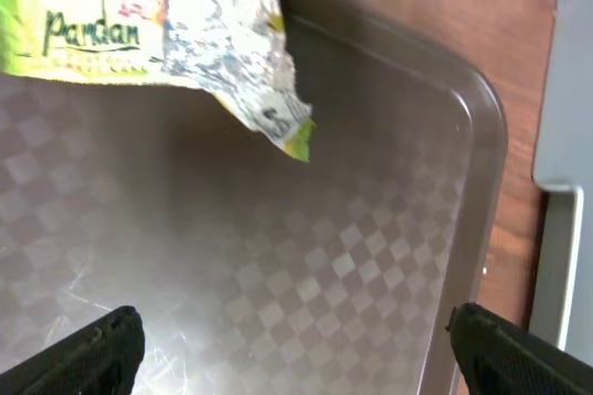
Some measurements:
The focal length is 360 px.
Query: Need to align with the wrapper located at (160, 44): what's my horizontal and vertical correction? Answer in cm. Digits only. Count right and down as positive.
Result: (-6.5, -6.3)
